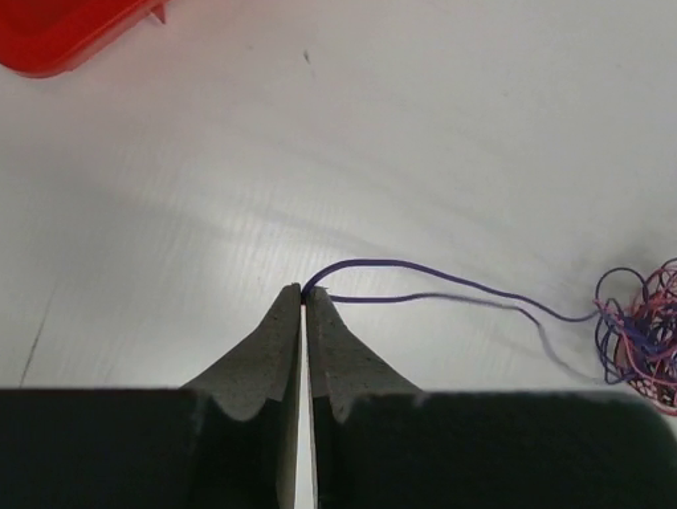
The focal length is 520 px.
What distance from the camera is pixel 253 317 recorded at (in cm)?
30.2

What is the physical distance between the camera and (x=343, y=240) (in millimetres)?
314

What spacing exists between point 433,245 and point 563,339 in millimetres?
120

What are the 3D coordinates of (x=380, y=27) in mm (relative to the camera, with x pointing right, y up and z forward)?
(26, 138, 312)

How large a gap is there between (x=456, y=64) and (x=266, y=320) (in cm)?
26.7

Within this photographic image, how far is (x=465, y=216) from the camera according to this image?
33.7 centimetres

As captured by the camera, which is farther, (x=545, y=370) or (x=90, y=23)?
(x=545, y=370)

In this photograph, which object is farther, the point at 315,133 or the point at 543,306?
the point at 543,306

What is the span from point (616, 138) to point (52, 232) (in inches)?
14.47

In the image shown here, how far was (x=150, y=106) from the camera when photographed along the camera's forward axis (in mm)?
276

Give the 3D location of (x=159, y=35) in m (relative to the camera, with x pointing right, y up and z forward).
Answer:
(-0.098, 0.120, 0.275)

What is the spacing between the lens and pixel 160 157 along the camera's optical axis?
0.280 metres

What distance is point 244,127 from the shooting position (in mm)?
292

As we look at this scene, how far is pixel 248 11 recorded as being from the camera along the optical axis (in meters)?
0.288

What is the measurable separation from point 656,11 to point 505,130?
0.151 meters

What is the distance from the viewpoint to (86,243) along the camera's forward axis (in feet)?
0.894

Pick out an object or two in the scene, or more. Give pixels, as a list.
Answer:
- purple strand [440, 275]

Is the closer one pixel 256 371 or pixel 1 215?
pixel 256 371
